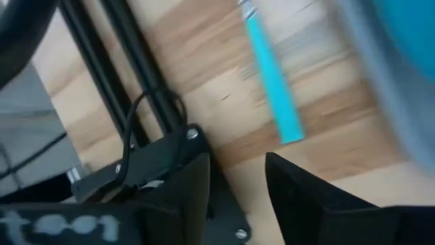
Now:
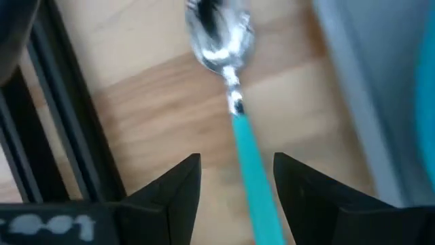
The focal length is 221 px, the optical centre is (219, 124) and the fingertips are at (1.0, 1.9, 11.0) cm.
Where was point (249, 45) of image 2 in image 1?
out of view
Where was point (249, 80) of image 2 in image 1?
out of view
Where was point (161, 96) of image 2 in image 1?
[192, 20]
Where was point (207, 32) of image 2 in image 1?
out of view
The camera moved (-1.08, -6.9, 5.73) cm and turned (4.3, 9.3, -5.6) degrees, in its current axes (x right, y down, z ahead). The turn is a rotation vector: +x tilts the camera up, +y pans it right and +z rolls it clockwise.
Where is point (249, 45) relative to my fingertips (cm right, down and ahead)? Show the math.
In image 1: out of view, so can't triangulate
Depth by eye ≈ 13.4 cm
Right of the camera = (x - centre x) * depth / focal length = (249 - 219) * 13.4 / 221 = 1.8 cm
Down from the camera = (y - centre y) * depth / focal length = (45 - 124) * 13.4 / 221 = -4.8 cm
Offset = (right, down, depth) - fingertips = (1.8, -4.8, 13.4) - (1.0, 1.9, 11.0) = (0.8, -6.7, 2.4) cm
Would the fingertips close on that exact spot? no
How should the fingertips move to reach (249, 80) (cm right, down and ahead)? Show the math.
In image 1: out of view, so can't triangulate
Depth by eye ≈ 14.6 cm
Right of the camera = (x - centre x) * depth / focal length = (249 - 219) * 14.6 / 221 = 2.0 cm
Down from the camera = (y - centre y) * depth / focal length = (80 - 124) * 14.6 / 221 = -2.9 cm
Offset = (right, down, depth) - fingertips = (2.0, -2.9, 14.6) - (1.0, 1.9, 11.0) = (1.0, -4.8, 3.6) cm
Would the fingertips close on that exact spot? no
